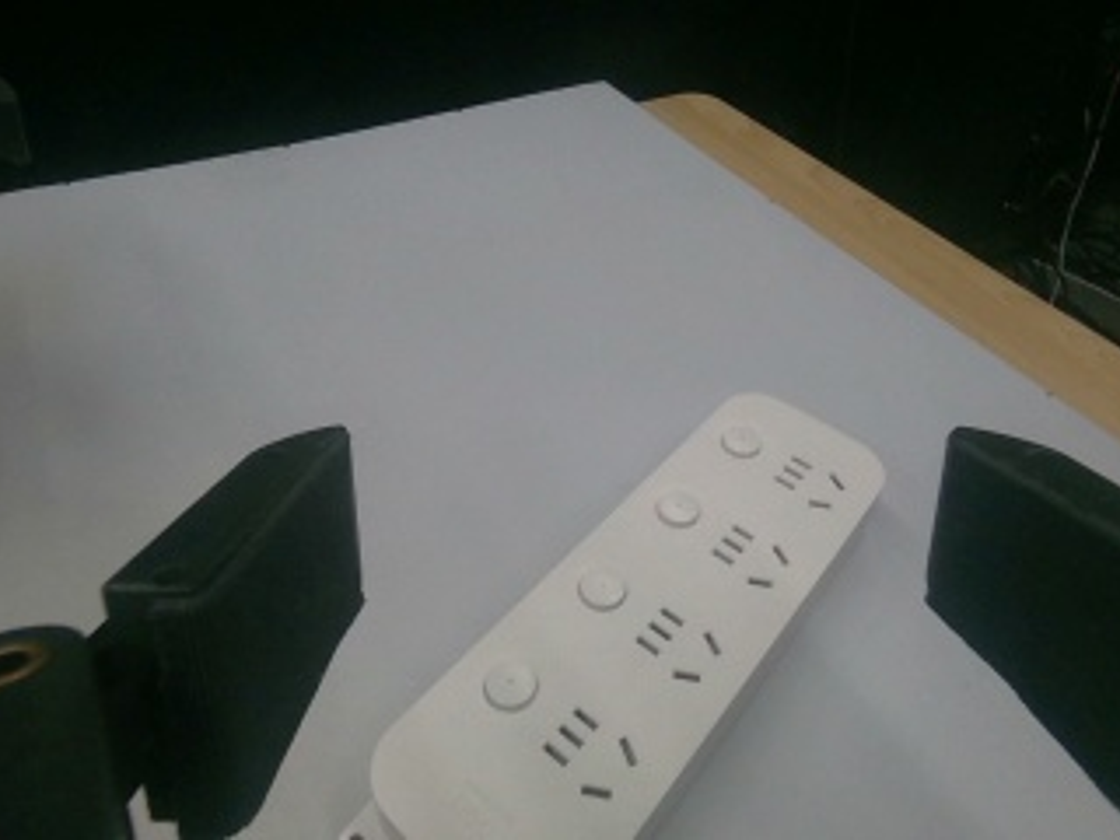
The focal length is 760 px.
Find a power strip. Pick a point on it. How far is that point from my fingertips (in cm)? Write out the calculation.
Where the fingertips would meet: pixel (619, 464), depth: about 11.2 cm
Power strip: pixel (551, 740), depth: about 20.7 cm
Ahead = object depth - fingertip depth = 20.7 - 11.2 = 9.5 cm
Right of the fingertips: about -1.1 cm
Down from the fingertips: about 8.1 cm
Straight-line distance = sqrt(ahead^2 + right^2 + down^2) = sqrt(9.5^2 + (-1.1)^2 + 8.1^2) = 12.5 cm
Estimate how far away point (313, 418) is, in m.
0.33
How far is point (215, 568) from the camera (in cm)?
6.5
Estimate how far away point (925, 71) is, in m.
1.53
